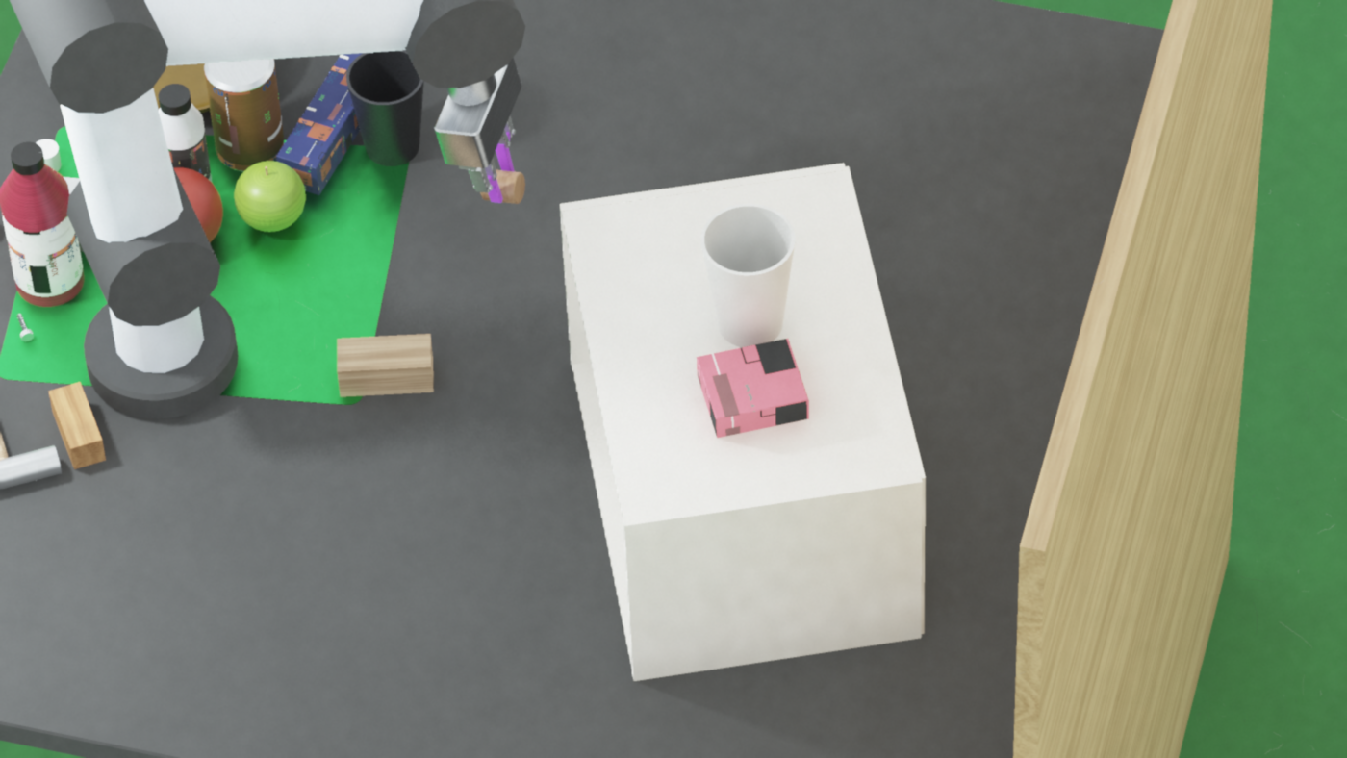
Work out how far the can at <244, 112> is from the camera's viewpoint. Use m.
5.20

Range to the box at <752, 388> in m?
4.76

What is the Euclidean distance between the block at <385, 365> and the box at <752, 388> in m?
0.45

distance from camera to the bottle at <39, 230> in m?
5.09

